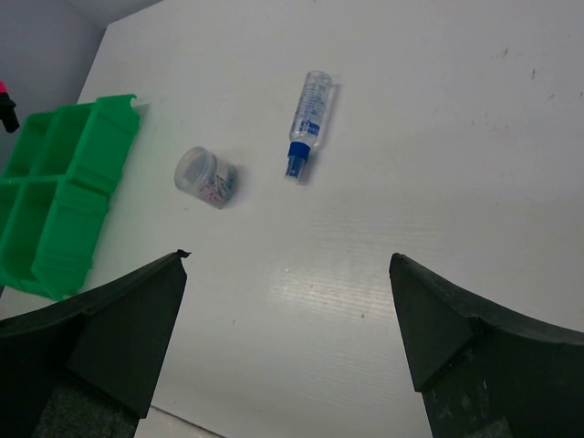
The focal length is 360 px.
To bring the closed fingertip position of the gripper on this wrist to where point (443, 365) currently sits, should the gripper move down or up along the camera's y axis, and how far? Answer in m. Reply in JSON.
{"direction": "down", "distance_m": 0.021}

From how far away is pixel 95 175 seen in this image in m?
0.550

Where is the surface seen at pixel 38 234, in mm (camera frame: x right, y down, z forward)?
(-426, 29, 578)

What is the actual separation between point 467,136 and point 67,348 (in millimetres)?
341

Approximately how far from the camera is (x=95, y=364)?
0.280 feet

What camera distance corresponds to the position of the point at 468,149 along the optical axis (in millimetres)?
325

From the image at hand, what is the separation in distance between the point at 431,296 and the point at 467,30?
362 millimetres

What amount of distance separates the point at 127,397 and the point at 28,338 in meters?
0.046

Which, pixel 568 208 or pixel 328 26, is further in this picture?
pixel 328 26

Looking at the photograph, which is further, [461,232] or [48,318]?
[461,232]

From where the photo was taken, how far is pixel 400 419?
283 millimetres

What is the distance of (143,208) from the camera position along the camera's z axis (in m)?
0.532

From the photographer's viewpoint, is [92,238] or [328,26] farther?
[92,238]

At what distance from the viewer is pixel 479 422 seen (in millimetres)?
77

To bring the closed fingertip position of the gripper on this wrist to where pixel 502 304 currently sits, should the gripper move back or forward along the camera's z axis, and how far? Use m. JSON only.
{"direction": "forward", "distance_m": 0.125}

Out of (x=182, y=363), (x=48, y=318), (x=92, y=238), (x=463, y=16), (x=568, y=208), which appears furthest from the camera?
(x=92, y=238)

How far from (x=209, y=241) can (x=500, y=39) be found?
0.381 m

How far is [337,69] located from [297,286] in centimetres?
26.3

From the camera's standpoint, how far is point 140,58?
2.275ft

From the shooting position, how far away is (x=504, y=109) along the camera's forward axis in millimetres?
320

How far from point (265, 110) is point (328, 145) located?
11.8cm

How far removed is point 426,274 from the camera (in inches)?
4.62

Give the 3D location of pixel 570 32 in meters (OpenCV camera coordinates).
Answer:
(0.239, -0.163, 0.313)

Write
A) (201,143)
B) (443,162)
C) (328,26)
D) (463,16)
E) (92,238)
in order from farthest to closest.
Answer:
(92,238) → (201,143) → (328,26) → (463,16) → (443,162)

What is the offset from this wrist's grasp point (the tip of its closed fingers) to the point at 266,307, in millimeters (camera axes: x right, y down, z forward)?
(-29, 76, 226)

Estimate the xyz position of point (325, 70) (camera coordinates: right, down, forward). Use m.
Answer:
(0.031, -0.180, 0.441)

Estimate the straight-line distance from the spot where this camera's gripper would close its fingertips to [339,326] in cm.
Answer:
20.4
